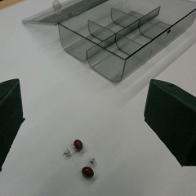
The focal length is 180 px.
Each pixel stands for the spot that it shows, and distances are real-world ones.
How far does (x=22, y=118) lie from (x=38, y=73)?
0.541 feet

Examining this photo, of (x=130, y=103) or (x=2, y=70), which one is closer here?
(x=130, y=103)

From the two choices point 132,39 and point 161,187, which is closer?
point 161,187

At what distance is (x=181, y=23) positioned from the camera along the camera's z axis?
27.5cm

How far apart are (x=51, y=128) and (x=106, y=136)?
0.062 metres

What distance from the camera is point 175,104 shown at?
0.292ft

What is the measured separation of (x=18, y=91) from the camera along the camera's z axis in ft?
0.309

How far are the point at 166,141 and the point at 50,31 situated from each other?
29.8 centimetres

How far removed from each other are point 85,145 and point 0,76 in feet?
0.547

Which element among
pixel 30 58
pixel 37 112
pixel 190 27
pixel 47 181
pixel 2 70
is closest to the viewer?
pixel 47 181

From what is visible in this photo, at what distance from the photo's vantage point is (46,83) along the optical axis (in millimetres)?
240

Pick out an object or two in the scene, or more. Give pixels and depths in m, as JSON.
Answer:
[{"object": "box", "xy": [105, 63], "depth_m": 0.230}]

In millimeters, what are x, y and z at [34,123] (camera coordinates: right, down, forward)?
(-74, 30, 199)

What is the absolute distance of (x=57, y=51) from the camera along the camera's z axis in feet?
0.937

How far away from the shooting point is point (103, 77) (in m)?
0.251

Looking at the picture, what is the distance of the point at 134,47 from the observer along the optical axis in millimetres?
289

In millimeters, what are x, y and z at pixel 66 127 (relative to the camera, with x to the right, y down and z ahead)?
(-36, 34, 198)

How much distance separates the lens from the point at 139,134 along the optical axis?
0.651ft
